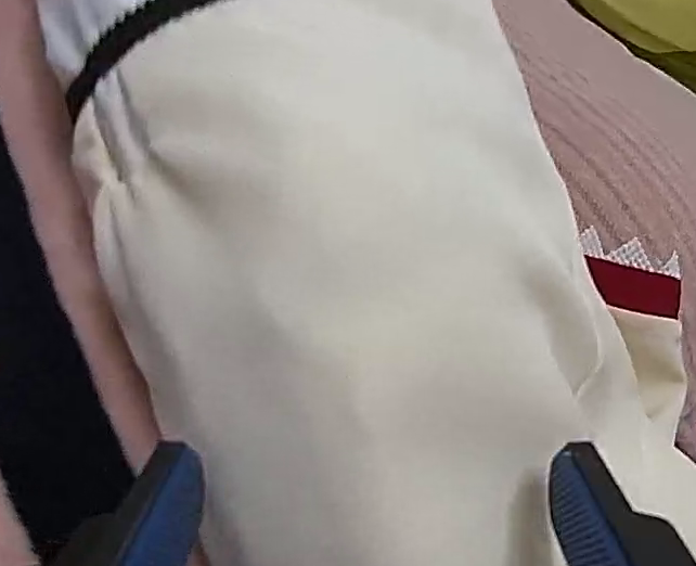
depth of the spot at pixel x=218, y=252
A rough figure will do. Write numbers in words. thirteen centimetres
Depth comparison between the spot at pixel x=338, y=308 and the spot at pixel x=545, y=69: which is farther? the spot at pixel x=545, y=69
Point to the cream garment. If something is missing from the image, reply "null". x=338, y=243
